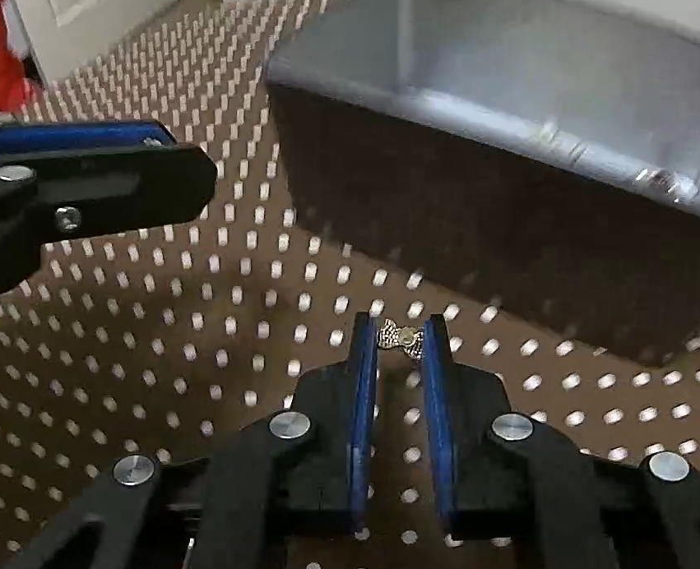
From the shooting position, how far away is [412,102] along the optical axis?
21.7 cm

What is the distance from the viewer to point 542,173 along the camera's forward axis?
4.24 inches

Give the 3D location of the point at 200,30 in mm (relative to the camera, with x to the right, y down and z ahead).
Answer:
(-97, -154, 282)

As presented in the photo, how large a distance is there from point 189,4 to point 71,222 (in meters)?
2.20

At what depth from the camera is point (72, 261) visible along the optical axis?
18.3cm

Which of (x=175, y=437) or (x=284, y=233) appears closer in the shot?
(x=175, y=437)

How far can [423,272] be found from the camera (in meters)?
0.16

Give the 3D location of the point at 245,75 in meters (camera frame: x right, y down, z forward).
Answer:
(-0.056, -0.106, 0.245)

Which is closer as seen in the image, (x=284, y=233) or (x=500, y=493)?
(x=500, y=493)

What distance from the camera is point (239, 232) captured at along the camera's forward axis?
7.27 inches

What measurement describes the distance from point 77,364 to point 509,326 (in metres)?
0.14

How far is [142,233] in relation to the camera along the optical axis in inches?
7.44

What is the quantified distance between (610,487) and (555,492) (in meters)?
0.01

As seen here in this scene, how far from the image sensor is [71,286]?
0.579ft

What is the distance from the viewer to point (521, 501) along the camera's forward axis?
6.9cm

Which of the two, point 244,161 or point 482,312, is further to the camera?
point 244,161

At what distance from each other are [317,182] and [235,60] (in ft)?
0.47

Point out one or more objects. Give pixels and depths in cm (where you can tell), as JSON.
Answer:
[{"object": "box", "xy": [522, 94], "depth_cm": 19.1}, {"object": "small bow-shaped gold earring", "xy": [402, 336]}]
